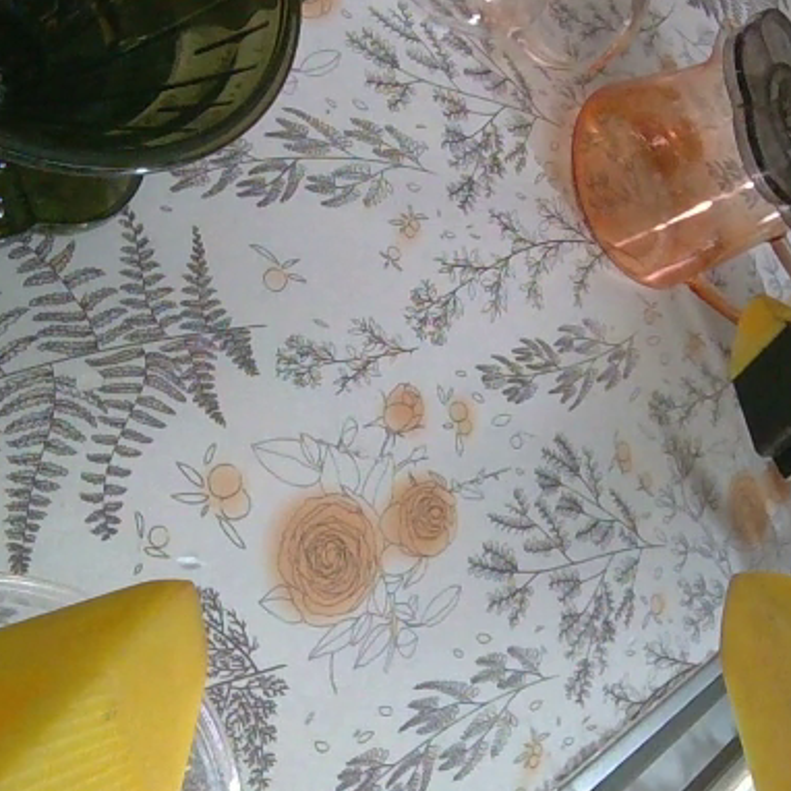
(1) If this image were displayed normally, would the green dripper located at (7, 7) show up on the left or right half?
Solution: left
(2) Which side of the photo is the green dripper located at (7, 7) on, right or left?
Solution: left
